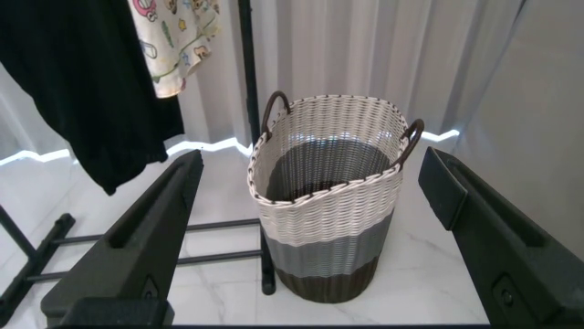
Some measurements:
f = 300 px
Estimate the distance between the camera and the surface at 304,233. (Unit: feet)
2.1
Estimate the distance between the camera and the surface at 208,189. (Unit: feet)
4.0
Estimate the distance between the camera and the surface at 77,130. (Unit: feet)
2.1
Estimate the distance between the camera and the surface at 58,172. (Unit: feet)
4.3
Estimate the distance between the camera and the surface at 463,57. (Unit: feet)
4.4
